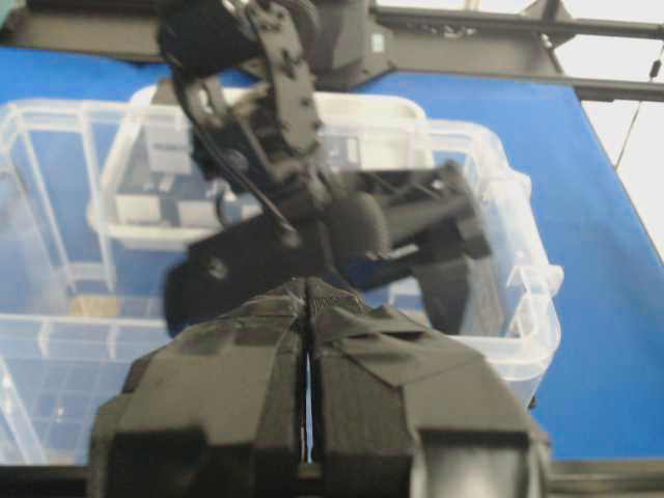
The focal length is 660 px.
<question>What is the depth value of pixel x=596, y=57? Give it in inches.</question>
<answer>It's roughly 39.4 in from the lens.</answer>
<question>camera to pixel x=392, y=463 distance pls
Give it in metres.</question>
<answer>It's roughly 0.069 m from the lens.</answer>
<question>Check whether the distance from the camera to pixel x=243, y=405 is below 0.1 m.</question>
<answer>yes</answer>
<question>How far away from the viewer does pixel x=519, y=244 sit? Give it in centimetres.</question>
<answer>Around 36.7 cm.</answer>
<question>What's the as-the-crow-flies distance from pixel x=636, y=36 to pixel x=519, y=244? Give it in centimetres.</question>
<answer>About 81.6 cm.</answer>
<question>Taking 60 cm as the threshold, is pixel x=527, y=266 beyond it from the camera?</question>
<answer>no</answer>
